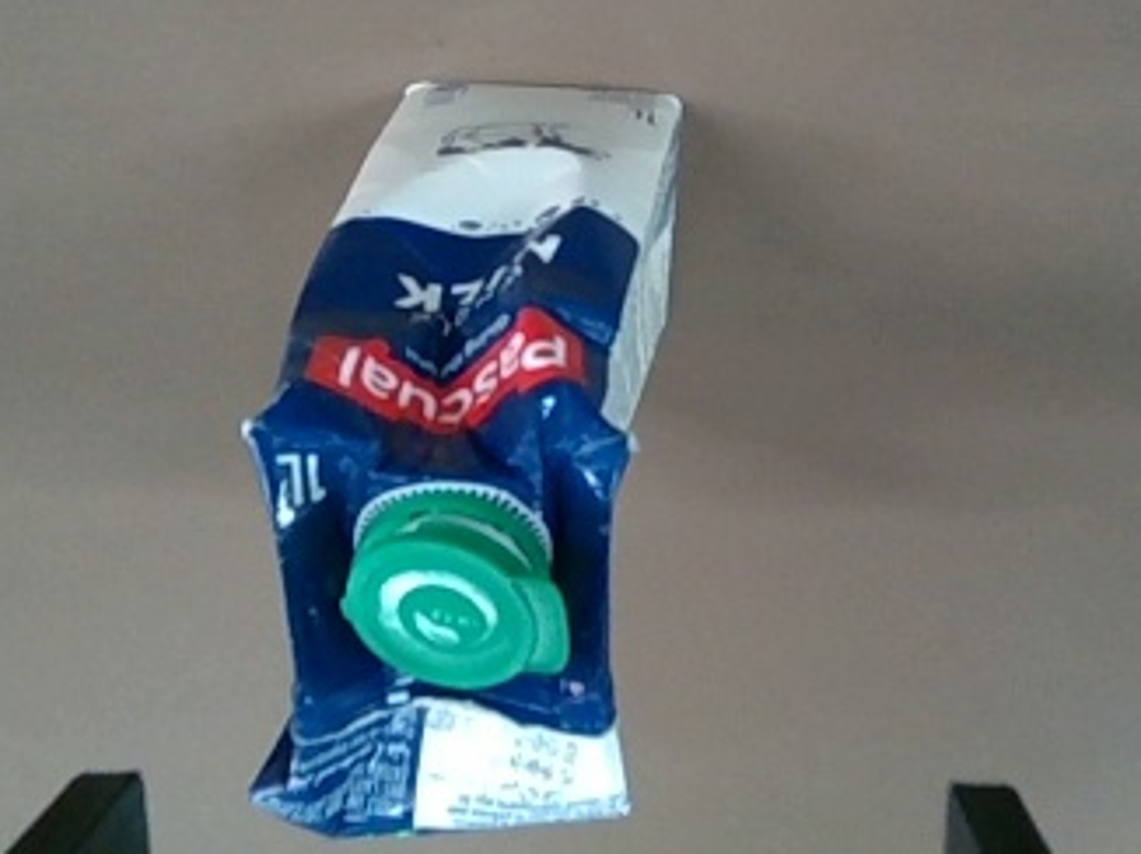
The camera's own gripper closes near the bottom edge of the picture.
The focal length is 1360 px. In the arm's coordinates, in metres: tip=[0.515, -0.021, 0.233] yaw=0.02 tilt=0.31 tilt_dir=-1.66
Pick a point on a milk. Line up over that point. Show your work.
Milk: pixel (460, 533)
Going straight down, the gripper lands at: (585, 576)
Gap right in the picture ~ -0.018 m
Gap up in the picture ~ 0.011 m
Picture right, in the arm's axes = (cos(yaw), sin(yaw)) = (cos(0.02), sin(0.02)) = (1.000, 0.020)
Picture up, in the arm's axes = (-sin(yaw), cos(yaw)) = (-0.020, 1.000)
Move = gap right * picture right + gap up * picture up = -0.018 * (1.000, 0.020) + 0.011 * (-0.020, 1.000) = (-0.018, 0.011) m
Goal = tip + move = (0.515, -0.021) + (-0.018, 0.011) = (0.497, -0.010) m
Length of the move = sqrt((-0.018)**2 + 0.011**2) = 0.021 m
Lined up to begin with (within 0.02 m)? 0.021 >= 0.02, so no
